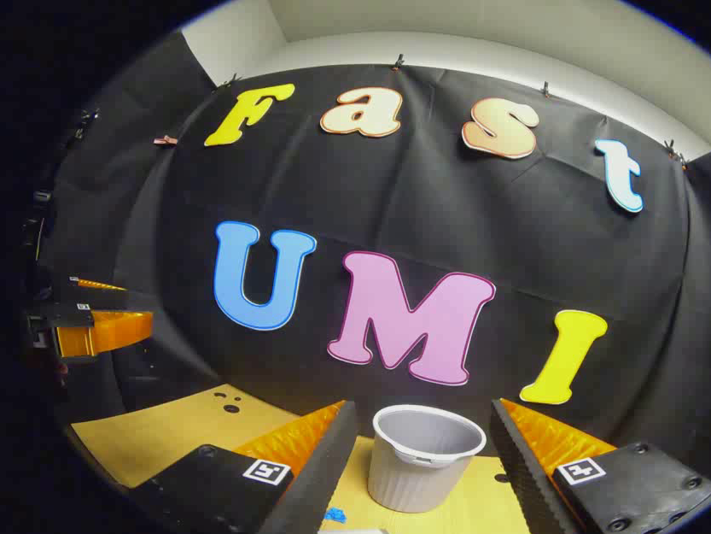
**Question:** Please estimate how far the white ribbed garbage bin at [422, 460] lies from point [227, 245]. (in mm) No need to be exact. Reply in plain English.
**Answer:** Measured in 3D, the distance from the white ribbed garbage bin at [422, 460] to point [227, 245] is 776 mm.

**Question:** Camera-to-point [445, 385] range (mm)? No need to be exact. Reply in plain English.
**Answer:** Point [445, 385] sits 596 mm from the camera.

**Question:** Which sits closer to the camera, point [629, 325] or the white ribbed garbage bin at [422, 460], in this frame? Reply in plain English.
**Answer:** In this photo, of point [629, 325] and the white ribbed garbage bin at [422, 460], the one closer to the camera is the white ribbed garbage bin at [422, 460].

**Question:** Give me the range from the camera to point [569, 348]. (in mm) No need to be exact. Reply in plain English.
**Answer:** The distance between the lens and point [569, 348] is 489 mm.

